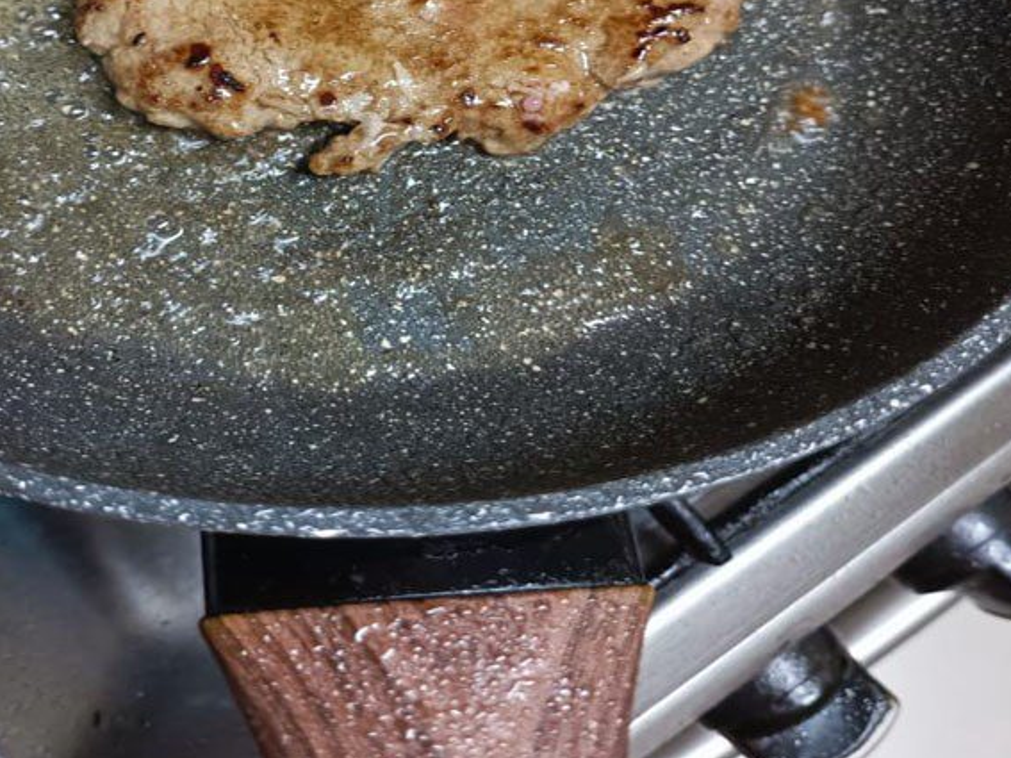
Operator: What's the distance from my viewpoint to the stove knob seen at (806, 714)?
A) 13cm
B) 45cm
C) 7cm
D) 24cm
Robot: B)
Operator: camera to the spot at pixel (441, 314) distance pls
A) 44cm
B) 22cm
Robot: A)
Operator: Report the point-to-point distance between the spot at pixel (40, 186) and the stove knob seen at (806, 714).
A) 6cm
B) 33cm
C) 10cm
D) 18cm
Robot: D)
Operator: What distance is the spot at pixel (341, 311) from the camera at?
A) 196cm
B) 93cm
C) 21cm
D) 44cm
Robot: D)
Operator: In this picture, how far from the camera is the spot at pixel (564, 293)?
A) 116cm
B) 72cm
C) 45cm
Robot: C)
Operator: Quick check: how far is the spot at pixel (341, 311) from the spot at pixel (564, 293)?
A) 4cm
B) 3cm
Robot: A)
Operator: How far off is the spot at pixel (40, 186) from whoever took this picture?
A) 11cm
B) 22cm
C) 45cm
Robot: C)
